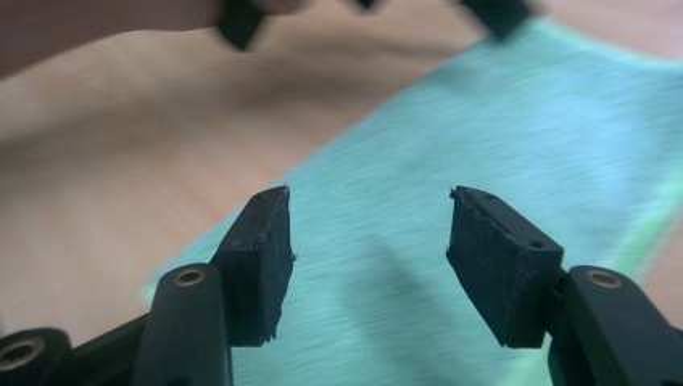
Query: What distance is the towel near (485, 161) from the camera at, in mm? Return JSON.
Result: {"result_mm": 167}
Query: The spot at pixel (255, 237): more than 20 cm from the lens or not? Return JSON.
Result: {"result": false}
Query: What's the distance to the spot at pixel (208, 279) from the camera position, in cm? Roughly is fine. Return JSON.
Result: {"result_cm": 7}
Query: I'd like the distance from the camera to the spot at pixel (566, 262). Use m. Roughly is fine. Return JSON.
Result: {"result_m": 0.13}
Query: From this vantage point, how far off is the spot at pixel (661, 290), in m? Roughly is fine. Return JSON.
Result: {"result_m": 0.13}
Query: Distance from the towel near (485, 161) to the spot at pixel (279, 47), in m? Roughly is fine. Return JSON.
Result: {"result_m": 0.16}
